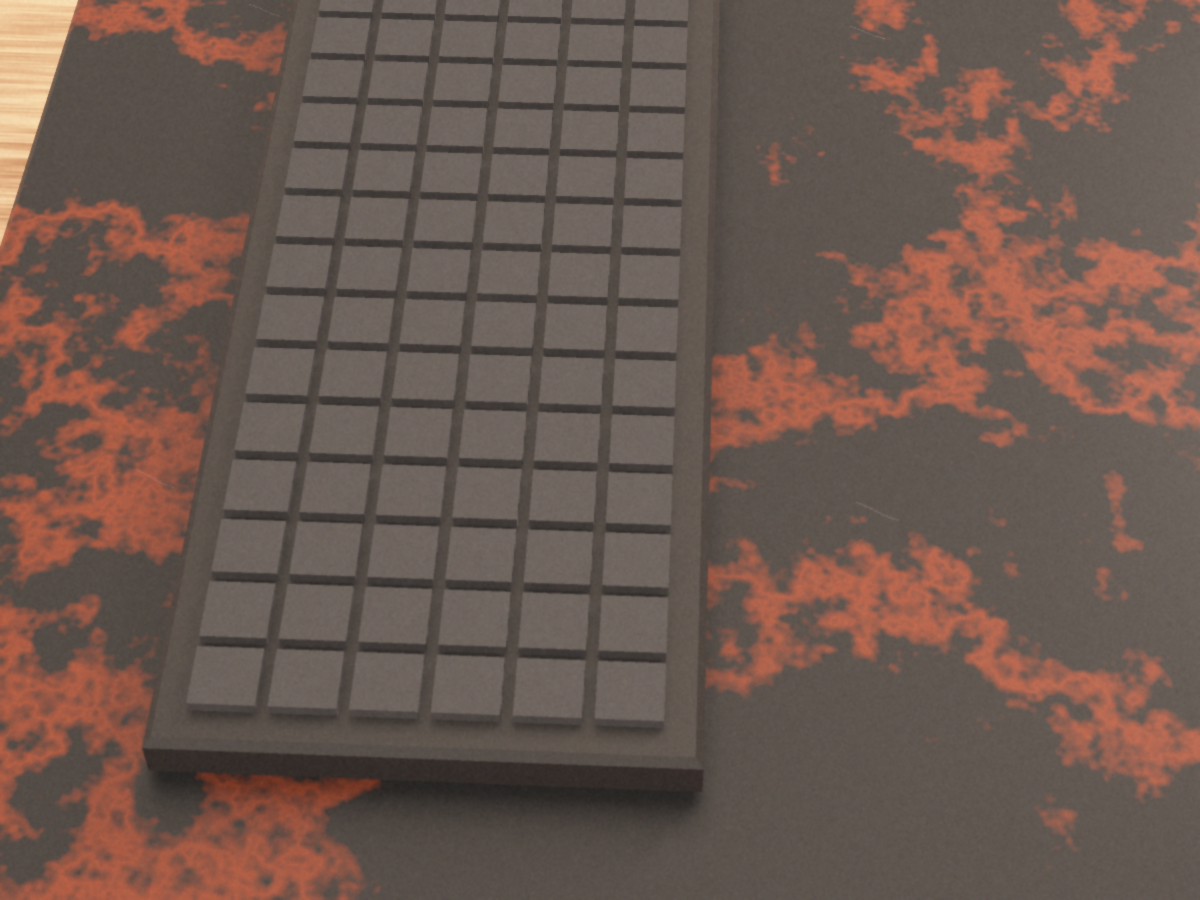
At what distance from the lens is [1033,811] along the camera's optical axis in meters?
0.530

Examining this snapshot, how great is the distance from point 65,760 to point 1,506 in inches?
3.19

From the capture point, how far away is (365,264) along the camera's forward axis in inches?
24.36

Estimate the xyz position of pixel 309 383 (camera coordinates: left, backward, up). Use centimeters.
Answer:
(7.5, -59.2, 1.7)

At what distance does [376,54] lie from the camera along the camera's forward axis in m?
0.673

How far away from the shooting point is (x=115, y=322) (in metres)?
0.629

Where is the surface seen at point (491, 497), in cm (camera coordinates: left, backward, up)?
(2.7, -56.8, -1.2)

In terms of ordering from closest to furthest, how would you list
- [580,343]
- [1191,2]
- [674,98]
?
1. [580,343]
2. [674,98]
3. [1191,2]

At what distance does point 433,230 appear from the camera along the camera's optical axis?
62.7cm

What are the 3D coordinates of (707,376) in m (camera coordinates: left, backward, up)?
(-0.028, -0.598, 0.019)

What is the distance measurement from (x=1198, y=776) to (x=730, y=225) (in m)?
0.210

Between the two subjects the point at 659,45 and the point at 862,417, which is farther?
the point at 659,45

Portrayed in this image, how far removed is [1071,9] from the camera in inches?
27.99

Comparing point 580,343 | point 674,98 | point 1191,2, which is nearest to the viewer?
point 580,343

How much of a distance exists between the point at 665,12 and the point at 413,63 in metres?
0.078

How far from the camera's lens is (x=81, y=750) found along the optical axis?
0.541m

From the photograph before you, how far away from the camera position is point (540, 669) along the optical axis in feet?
1.756

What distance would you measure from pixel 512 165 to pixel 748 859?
22.0 cm

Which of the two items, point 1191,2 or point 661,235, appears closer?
point 661,235

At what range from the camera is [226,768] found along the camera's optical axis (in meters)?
0.533

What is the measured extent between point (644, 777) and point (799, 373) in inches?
5.43

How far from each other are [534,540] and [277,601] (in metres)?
0.064
